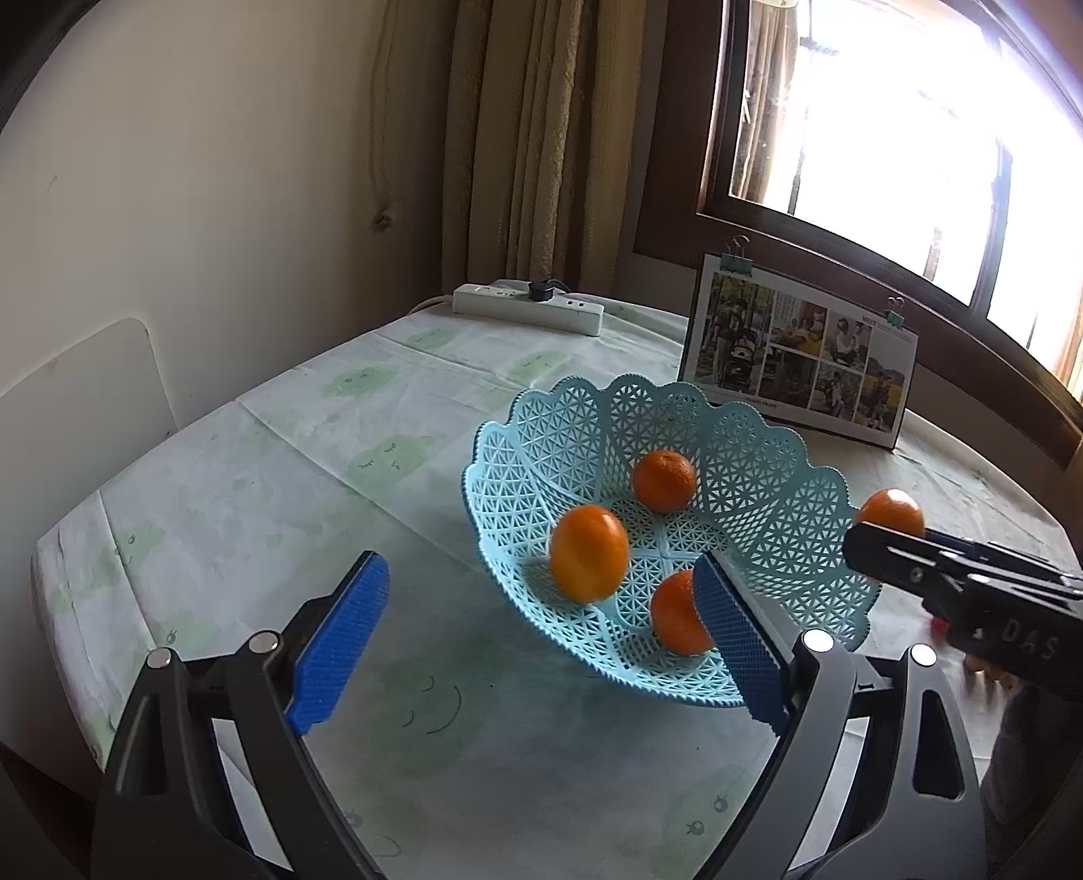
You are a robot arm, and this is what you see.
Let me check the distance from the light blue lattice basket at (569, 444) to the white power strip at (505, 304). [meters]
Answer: It's about 0.287 m.
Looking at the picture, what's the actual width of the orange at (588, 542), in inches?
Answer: I'd say 1.4 in.
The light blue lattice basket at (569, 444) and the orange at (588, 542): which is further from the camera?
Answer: The light blue lattice basket lies farther out.
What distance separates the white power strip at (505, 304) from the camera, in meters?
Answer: Depth: 0.480 m.
